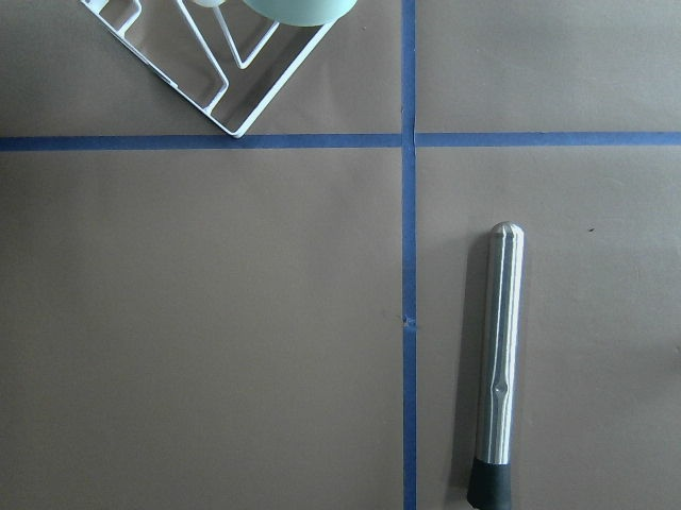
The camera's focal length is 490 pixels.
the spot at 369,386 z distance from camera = 37 cm
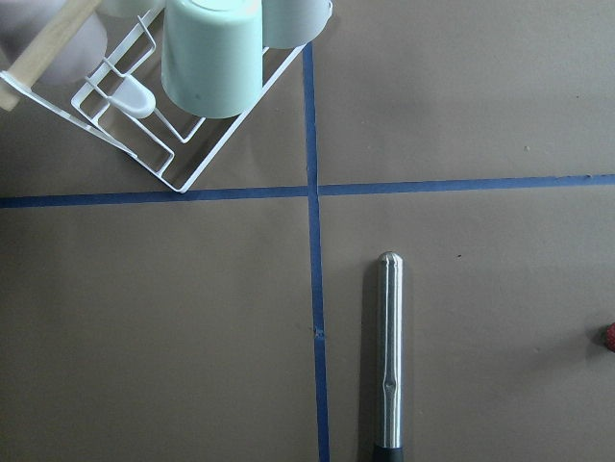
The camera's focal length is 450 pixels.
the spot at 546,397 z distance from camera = 42 cm
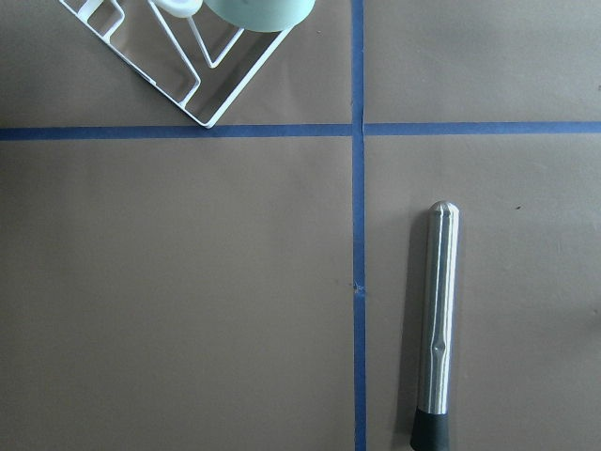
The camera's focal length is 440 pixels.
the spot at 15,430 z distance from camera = 36 cm
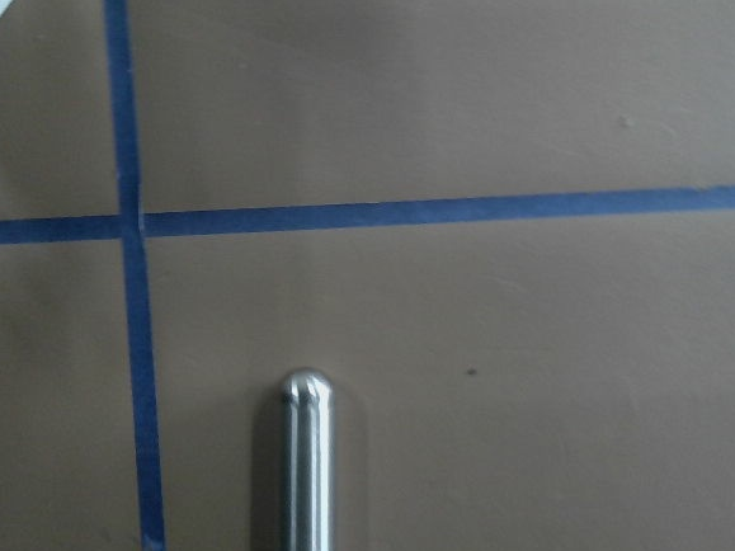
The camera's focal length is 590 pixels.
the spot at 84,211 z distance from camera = 24 cm
